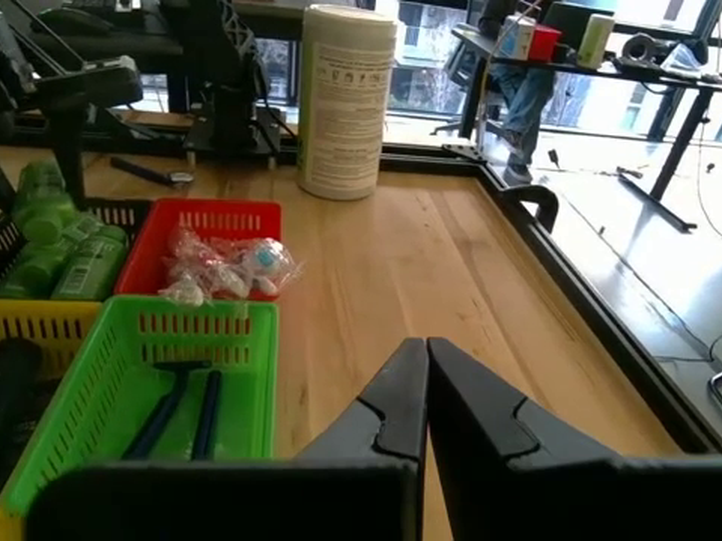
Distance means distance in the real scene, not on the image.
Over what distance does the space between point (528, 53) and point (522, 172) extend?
1008mm

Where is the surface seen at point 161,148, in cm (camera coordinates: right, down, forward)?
(-26.7, -16.5, 66.5)

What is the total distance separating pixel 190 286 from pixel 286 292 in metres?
0.155

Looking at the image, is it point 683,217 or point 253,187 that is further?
point 683,217

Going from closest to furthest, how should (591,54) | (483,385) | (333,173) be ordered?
1. (483,385)
2. (333,173)
3. (591,54)

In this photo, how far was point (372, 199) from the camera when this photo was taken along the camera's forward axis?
2.099 feet

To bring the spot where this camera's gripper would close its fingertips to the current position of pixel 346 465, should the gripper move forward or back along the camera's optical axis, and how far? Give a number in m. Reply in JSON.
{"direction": "back", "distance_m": 0.074}

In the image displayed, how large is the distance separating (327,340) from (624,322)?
0.912ft

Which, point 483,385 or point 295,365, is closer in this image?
point 483,385

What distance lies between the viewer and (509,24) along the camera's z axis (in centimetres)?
221.7

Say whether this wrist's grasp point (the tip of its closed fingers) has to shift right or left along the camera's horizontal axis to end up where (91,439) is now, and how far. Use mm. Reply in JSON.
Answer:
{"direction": "left", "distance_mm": 171}

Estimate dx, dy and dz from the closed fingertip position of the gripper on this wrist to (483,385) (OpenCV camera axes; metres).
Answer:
(0.004, 0.000, -0.031)

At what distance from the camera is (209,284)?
33.2cm

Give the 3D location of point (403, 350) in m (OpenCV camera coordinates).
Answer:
(0.009, 0.016, 0.095)

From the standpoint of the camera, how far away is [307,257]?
0.505 m

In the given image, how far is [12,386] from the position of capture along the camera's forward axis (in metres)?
0.291

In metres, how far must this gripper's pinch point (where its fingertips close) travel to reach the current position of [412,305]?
0.350

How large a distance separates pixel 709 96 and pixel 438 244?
2.981 meters

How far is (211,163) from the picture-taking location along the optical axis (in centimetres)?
67.0

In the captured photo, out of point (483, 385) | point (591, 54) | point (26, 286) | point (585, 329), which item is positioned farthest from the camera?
point (591, 54)

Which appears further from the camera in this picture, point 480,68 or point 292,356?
point 480,68

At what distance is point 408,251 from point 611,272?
205.2 cm

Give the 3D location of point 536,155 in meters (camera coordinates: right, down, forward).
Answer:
(1.264, -0.829, 3.435)

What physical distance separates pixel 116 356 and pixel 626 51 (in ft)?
9.528

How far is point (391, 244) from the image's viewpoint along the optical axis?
0.549 m

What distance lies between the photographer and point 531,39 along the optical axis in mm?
2192

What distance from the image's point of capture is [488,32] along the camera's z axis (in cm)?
261.6
